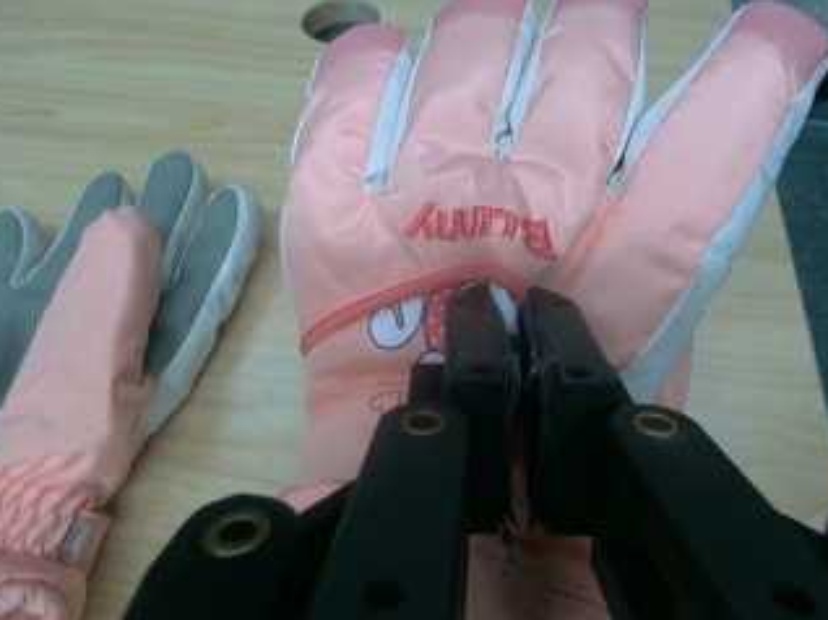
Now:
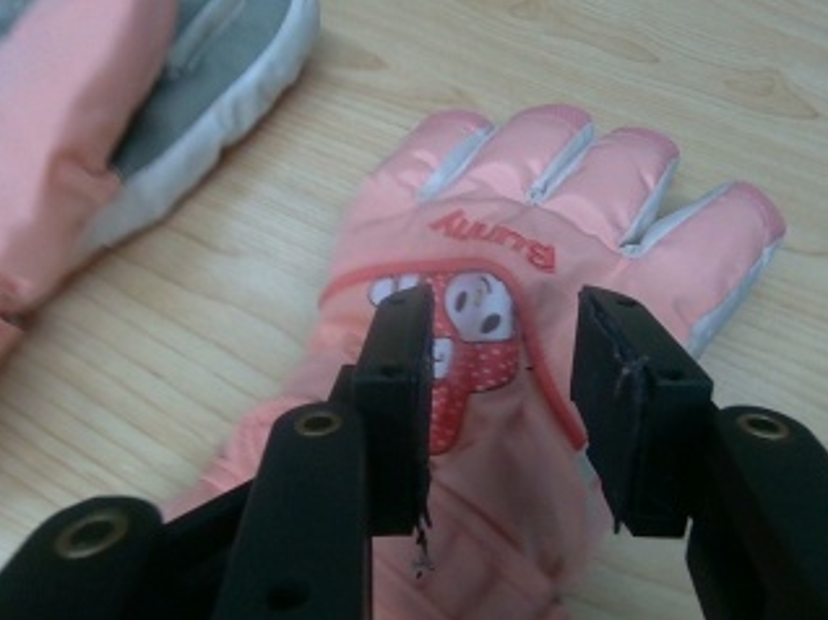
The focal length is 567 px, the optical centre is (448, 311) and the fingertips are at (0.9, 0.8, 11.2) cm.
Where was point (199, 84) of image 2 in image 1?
[187, 287]
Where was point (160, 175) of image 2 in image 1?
[179, 366]
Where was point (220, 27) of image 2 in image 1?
[189, 239]
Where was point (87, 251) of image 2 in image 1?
[142, 441]
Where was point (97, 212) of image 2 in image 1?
[144, 410]
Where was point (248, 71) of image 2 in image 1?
[223, 266]
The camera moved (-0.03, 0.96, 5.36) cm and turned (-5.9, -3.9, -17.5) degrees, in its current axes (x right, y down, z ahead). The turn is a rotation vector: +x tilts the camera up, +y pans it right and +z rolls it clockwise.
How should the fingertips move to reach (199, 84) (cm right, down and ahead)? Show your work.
In image 1: (187, 287)
Lens distortion: small
With the camera's turn undone = (187, 287) rotated by (5.9, 3.9, 17.5) degrees = (256, 159)
Disparity in y = 159 - 84 = 75 px
Pixels from centre = 159 - 311 = -152 px
Depth = (focal length * move down - pixels from centre * move ahead) / disparity = (567 * 0.96 - (-152) * 5.36) / 75 = (544.32 - (-814.72)) / 75 = 1359.04 / 75 = 18.1 cm
Right of the camera = (x - centre x) * depth / focal length = (199 - 448) * 18.1 / 567 = -7.9 cm
Down from the camera = (y - centre y) * depth / focal length = (84 - 311) * 18.1 / 567 = -7.2 cm
Offset = (right, down, depth) - fingertips = (-7.9, -7.2, 18.1) - (0.9, 0.8, 11.2) = (-8.8, -8.0, 6.9) cm
Between the fingers? no
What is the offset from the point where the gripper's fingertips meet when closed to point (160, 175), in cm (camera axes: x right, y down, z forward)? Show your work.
In image 1: (179, 366)
Lens distortion: small
With the camera's turn undone = (179, 366) rotated by (5.9, 3.9, 17.5) degrees = (229, 232)
Disparity in x = 229 - 160 = 69 px
Pixels from centre = 229 - 448 = -219 px
Depth = (focal length * move right - pixels from centre * move ahead) / disparity = (567 * (-0.03) - (-219) * 5.36) / 69 = (-17.01 - (-1173.84)) / 69 = 1156.83 / 69 = 16.8 cm
Right of the camera = (x - centre x) * depth / focal length = (160 - 448) * 16.8 / 567 = -8.5 cm
Down from the camera = (y - centre y) * depth / focal length = (175 - 311) * 16.8 / 567 = -4.0 cm
Offset = (right, down, depth) - fingertips = (-8.5, -4.0, 16.8) - (0.9, 0.8, 11.2) = (-9.4, -4.8, 5.6) cm
Between the fingers? no
